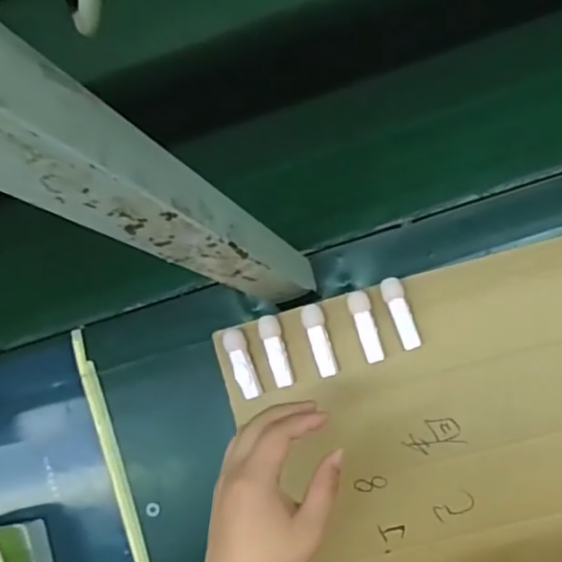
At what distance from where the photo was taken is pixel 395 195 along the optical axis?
615 mm

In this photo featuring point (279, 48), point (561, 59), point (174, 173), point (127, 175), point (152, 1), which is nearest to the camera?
point (127, 175)

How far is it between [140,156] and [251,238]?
142mm

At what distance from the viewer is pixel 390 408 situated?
1.648 feet

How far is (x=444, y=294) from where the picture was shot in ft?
1.616

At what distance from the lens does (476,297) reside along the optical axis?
0.485 m

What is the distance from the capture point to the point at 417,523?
488 millimetres

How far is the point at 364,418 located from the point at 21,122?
1.187 feet

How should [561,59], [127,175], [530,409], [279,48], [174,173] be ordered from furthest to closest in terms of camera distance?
[279,48] > [561,59] > [530,409] > [174,173] > [127,175]

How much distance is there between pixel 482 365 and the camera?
0.484 meters

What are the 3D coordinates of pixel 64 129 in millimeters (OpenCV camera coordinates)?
(-78, -54, 257)

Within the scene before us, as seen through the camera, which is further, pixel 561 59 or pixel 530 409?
pixel 561 59

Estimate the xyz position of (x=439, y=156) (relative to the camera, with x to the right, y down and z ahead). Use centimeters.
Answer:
(16.2, -12.2, 59.4)

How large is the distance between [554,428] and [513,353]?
3.01 inches

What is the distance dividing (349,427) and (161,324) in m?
0.251

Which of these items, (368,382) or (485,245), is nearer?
(368,382)

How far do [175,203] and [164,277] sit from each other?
346mm

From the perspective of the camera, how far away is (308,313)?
523 mm

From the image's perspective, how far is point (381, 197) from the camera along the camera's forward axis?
24.42 inches

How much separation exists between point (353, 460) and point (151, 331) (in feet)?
0.885

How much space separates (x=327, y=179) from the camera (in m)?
0.631

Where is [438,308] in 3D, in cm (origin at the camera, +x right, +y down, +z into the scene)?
(13.8, 2.4, 49.5)

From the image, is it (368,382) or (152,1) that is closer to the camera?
(368,382)
